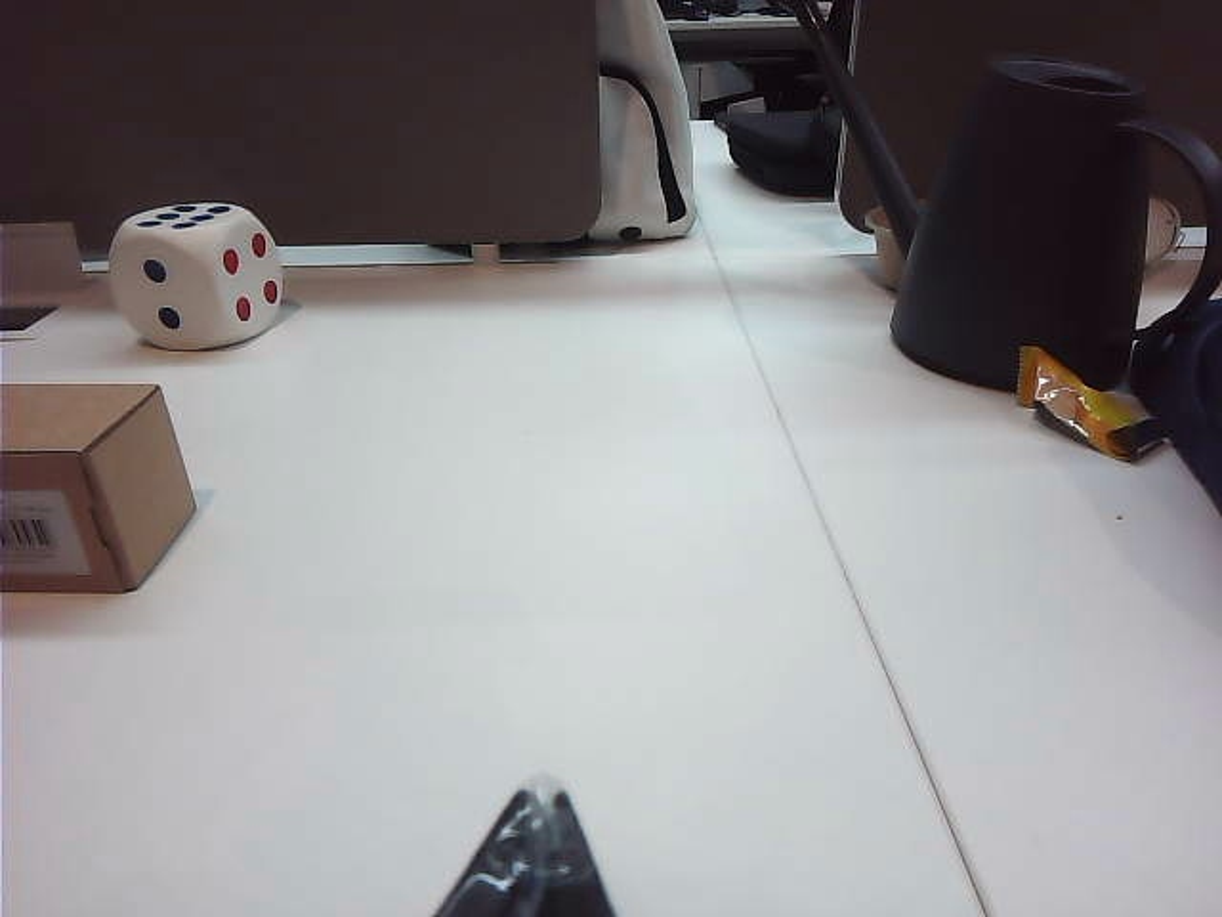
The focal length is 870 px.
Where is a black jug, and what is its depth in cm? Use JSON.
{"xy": [1032, 211], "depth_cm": 48.6}
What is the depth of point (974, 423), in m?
0.49
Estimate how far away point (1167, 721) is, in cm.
29.9
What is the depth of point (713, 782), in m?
0.28
